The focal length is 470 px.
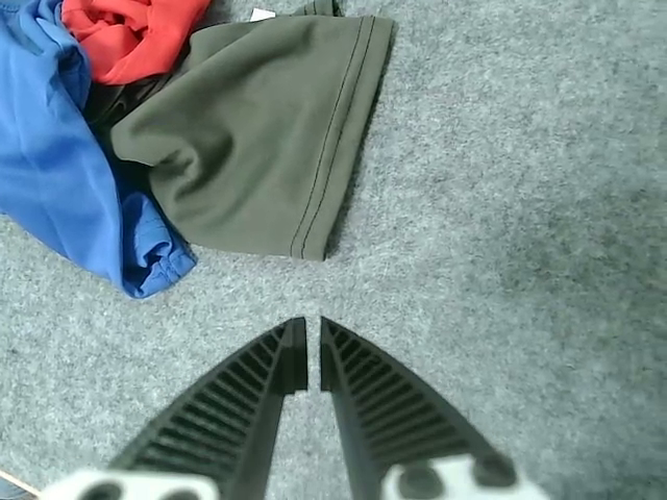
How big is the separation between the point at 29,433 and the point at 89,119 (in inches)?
8.19

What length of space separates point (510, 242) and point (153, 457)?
20.0 centimetres

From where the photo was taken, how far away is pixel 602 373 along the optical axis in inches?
8.54

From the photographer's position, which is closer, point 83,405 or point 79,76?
point 79,76

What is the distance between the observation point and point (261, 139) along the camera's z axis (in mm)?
275

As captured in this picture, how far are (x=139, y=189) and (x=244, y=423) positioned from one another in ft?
0.769

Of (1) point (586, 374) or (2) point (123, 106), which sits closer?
(1) point (586, 374)

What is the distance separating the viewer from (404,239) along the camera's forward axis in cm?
25.2

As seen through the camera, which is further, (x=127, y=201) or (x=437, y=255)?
(x=127, y=201)

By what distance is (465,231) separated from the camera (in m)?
0.243

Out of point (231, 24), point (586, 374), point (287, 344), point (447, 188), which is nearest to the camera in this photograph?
point (287, 344)

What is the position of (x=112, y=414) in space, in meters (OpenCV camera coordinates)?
(-0.136, 0.101, 0.293)

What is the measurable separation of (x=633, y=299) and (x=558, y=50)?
129 mm

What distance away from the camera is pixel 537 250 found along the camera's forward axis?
23.2cm

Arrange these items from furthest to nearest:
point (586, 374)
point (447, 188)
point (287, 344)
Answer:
point (447, 188), point (586, 374), point (287, 344)

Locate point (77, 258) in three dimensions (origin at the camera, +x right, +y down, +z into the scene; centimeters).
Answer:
(-16.0, 0.5, 29.7)

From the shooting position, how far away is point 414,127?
10.16 inches

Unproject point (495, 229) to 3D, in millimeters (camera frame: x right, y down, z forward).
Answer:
(83, -11, 239)

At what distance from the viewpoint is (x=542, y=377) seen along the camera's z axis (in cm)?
22.3

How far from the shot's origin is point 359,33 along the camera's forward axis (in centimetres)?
26.4

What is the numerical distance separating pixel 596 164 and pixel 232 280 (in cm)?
20.3

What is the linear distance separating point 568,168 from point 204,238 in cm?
20.2

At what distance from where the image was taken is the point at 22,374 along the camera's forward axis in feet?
1.042
